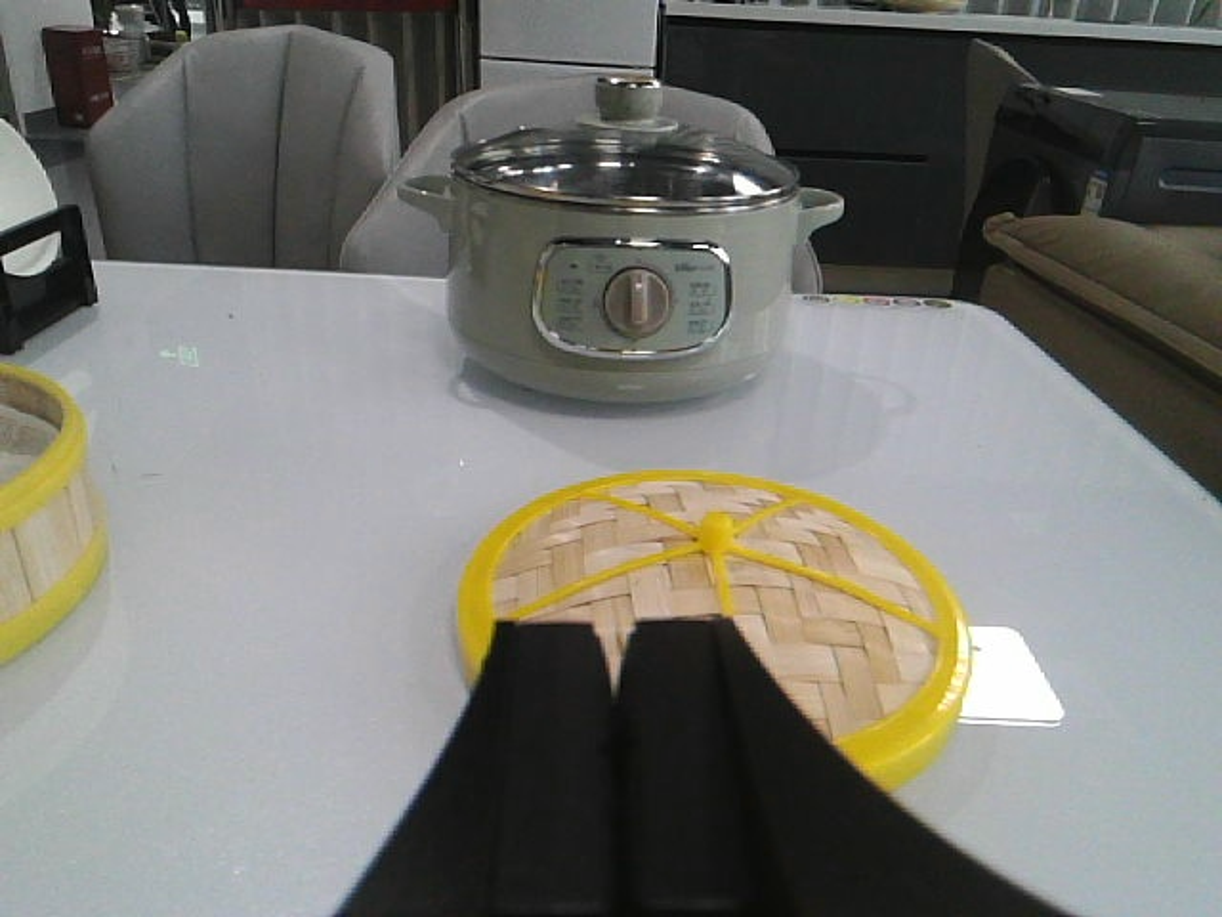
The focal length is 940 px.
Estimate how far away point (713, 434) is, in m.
0.607
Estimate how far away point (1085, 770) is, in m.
0.360
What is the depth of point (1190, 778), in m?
0.359
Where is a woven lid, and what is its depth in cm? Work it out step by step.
Pixel: (850, 619)
Opposite edges: (486, 539), (966, 672)
Apparent span = sqrt((966 - 486)^2 + (672 - 539)^2) = 498 px
Physical span ≈ 21.6 cm
Distance from the camera = focal length * physical span / apparent span = 940 * 21.6 / 498 = 40.8 cm
